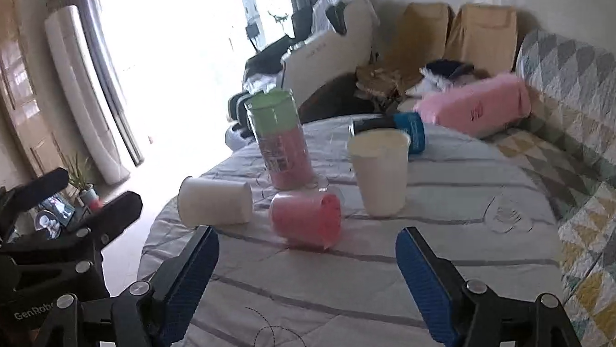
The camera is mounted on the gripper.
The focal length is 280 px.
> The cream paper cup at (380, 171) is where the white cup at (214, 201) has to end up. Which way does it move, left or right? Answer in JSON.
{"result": "right"}
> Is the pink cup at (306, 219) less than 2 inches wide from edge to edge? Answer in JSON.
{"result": false}
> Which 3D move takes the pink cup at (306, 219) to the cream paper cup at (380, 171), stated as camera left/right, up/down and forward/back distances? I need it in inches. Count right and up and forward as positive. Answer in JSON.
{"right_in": 3.2, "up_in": 1.9, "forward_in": 0.6}
